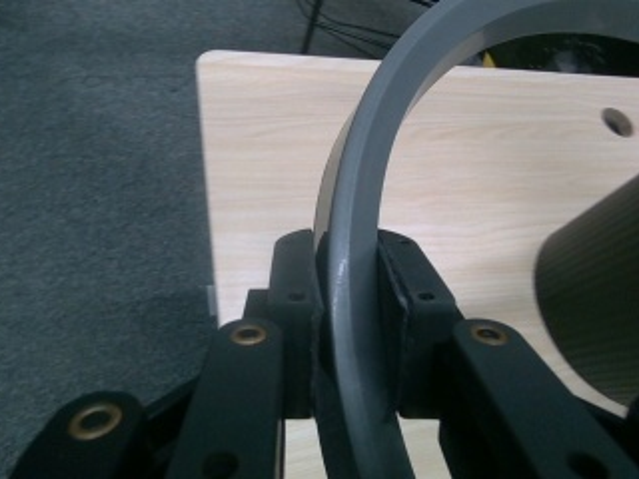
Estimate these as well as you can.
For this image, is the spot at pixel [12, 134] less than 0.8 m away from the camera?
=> nope
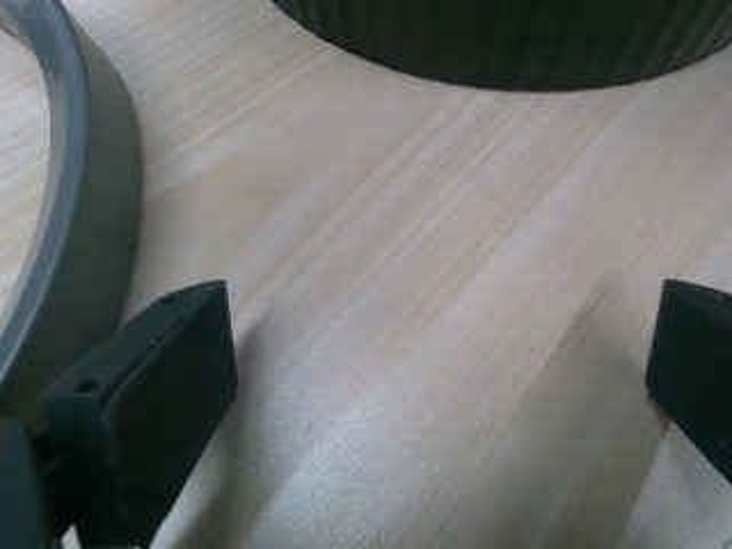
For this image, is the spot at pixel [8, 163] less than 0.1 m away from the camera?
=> nope
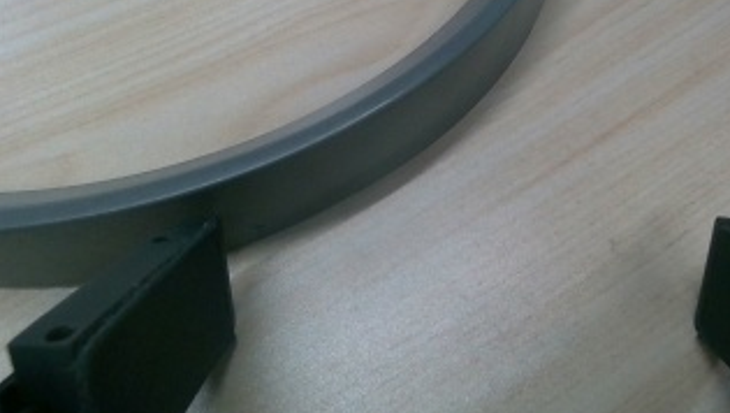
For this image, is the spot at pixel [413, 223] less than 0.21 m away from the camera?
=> yep
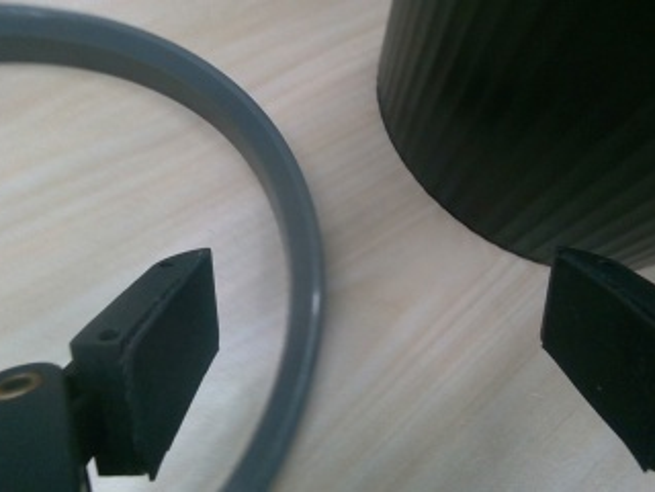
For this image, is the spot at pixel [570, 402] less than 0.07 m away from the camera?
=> nope
